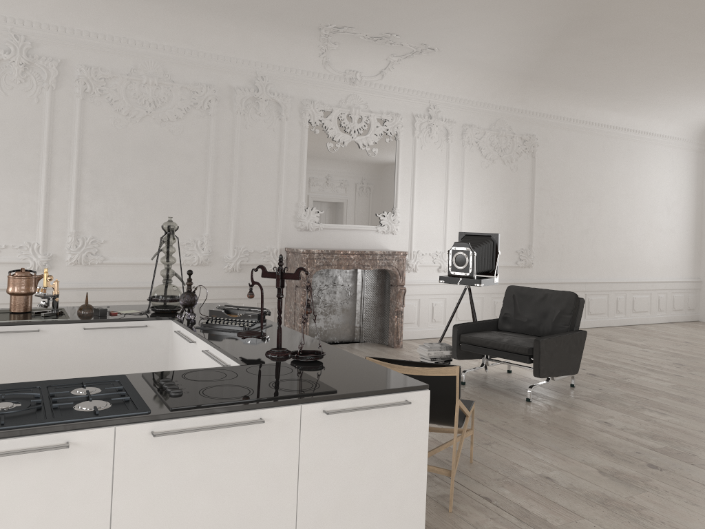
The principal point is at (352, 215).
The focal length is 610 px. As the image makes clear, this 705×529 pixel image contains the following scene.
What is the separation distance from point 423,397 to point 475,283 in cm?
432

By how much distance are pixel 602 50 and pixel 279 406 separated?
6.82m

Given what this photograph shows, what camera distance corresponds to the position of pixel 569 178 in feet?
32.9

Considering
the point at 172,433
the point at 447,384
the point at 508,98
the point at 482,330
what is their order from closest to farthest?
the point at 172,433, the point at 447,384, the point at 482,330, the point at 508,98

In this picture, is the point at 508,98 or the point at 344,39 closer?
the point at 344,39

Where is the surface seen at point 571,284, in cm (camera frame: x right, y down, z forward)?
(361, 112, 1002)

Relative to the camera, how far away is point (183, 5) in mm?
6500

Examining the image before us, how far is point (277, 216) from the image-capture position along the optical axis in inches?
294

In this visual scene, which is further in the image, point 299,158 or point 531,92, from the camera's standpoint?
point 531,92

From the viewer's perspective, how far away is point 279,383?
2.38 metres

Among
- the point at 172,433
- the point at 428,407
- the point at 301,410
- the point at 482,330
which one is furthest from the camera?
the point at 482,330

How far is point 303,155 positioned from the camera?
25.0 feet

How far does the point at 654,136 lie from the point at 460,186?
4607 mm

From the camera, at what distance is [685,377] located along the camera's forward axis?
679 centimetres

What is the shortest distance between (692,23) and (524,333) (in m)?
3.72

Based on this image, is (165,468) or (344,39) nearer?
(165,468)

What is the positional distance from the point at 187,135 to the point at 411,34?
2.85 metres

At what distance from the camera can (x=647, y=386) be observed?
6.33 meters

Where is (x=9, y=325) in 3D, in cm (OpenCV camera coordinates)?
(-199, 64, 354)

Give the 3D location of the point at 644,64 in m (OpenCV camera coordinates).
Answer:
(3.83, -1.98, 7.98)

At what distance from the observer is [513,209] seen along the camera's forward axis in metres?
9.42

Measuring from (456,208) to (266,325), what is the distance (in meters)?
5.57

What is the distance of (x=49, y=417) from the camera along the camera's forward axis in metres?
1.87
